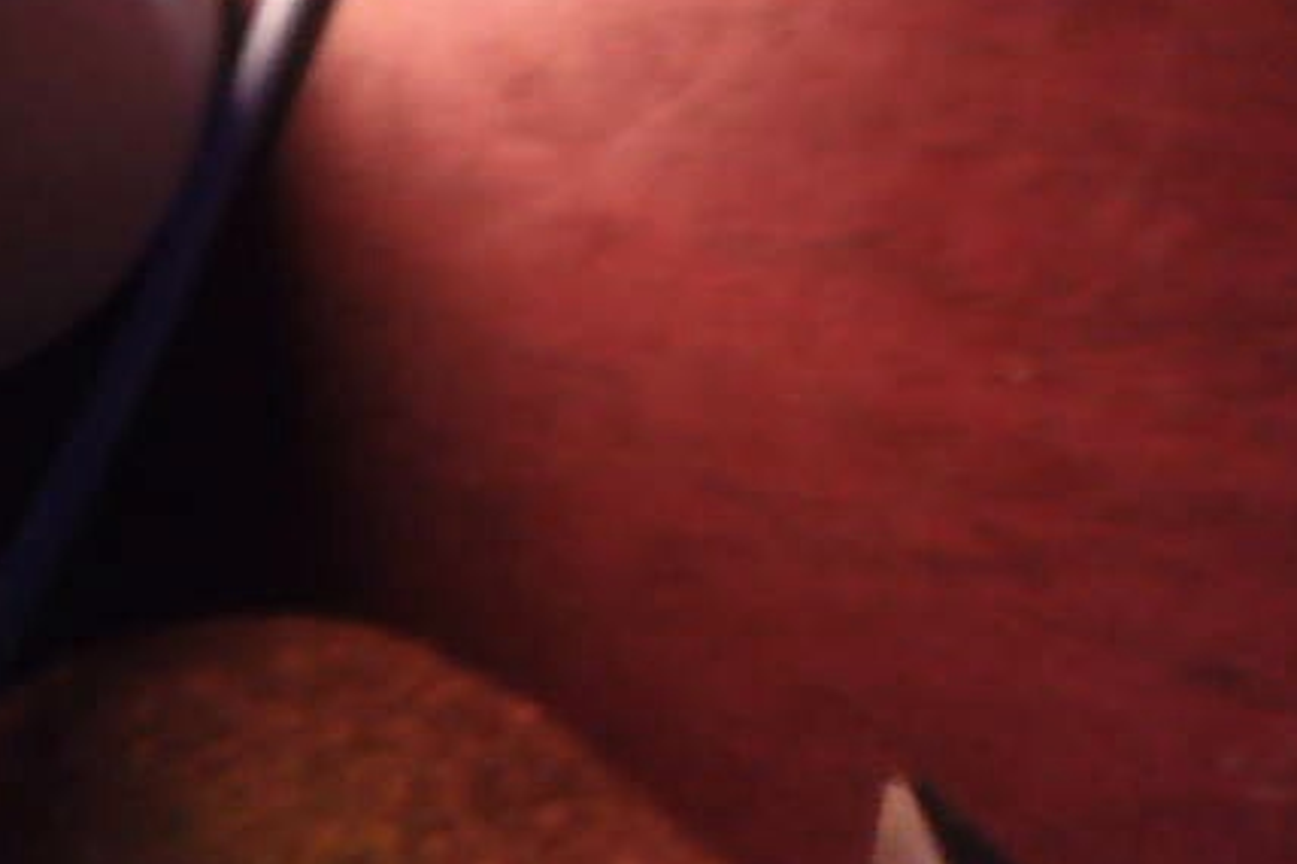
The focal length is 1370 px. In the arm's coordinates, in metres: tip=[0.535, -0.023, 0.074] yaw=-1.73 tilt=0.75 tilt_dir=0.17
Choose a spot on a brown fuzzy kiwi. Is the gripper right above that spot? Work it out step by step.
Brown fuzzy kiwi: pixel (371, 810)
Where the gripper would land: (408, 774)
Offset right in the image ~ -0.003 m
Offset up in the image ~ -0.002 m
Image right, in the arm's axes = (cos(yaw), sin(yaw)) = (cos(-1.73), sin(-1.73)) = (-0.159, -0.987)
Image up, in the arm's axes = (-sin(yaw), cos(yaw)) = (0.987, -0.159)
Move = offset right * image right + offset up * image up = -0.003 * (-0.159, -0.987) + (-0.002) * (0.987, -0.159) = (-0.001, 0.003) m
New position = tip + move = (0.535, -0.023) + (-0.001, 0.003) = (0.534, -0.020) m
Distance to move = sqrt((-0.001)**2 + 0.003**2) = 0.003 m
Lined up (within 0.02 m)? 0.003 < 0.02, so yes
